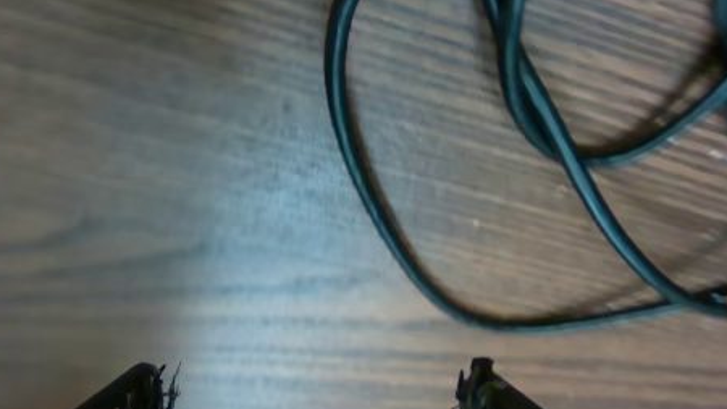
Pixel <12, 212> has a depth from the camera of 5.5 inches.
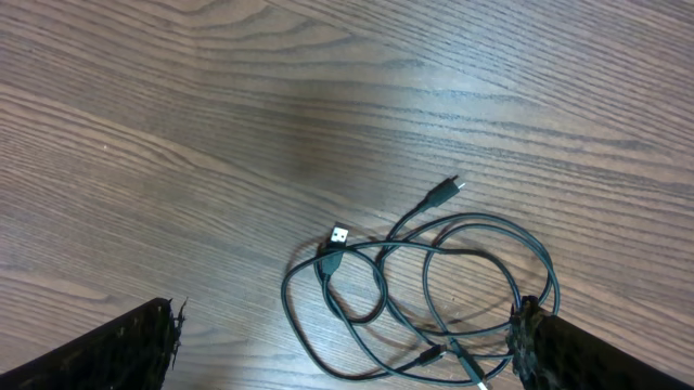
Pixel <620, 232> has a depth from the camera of 11.2 inches.
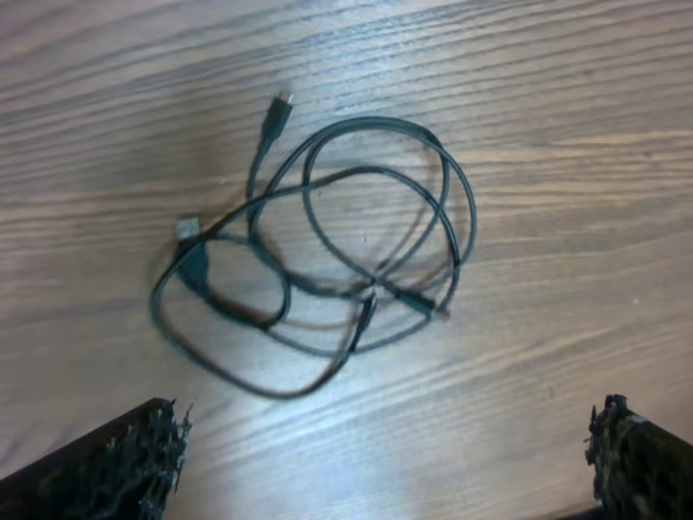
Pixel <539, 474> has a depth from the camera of 16.7 inches.
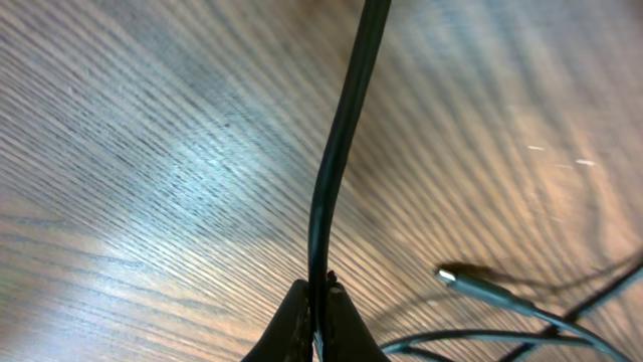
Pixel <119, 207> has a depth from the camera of 4.8 inches.
